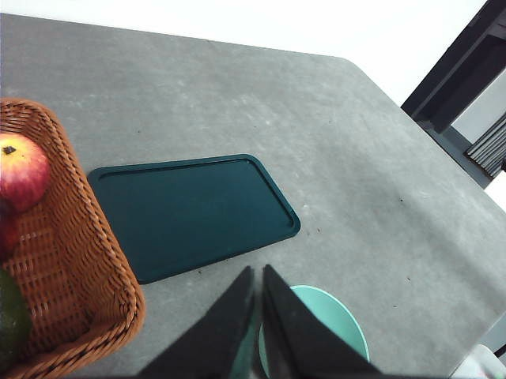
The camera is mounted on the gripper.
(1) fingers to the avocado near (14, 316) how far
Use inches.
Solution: approx 9.4 inches
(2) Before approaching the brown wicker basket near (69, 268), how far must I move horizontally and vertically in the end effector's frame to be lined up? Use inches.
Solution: You'd move 7.2 inches to the left and 4.8 inches down.
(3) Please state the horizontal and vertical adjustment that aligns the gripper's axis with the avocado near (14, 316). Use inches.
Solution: To center the avocado near (14, 316) on the tool axis, the gripper moves 7.2 inches to the left and 4.3 inches down.
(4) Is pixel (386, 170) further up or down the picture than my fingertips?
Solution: Pixel (386, 170) is further up in the picture.
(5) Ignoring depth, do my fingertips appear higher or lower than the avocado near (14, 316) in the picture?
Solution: In the picture, the fingertips appear higher than the avocado near (14, 316).
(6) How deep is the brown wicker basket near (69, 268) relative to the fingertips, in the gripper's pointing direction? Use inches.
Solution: Estimated 7.6 inches.
